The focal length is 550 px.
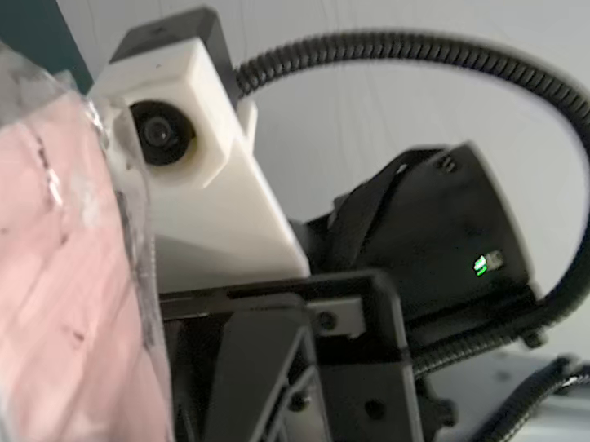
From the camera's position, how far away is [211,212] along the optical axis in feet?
0.442

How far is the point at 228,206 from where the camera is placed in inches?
5.30

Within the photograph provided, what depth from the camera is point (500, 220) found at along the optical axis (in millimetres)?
211

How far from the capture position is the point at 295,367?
13.8cm

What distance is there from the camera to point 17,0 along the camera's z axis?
49.9 centimetres
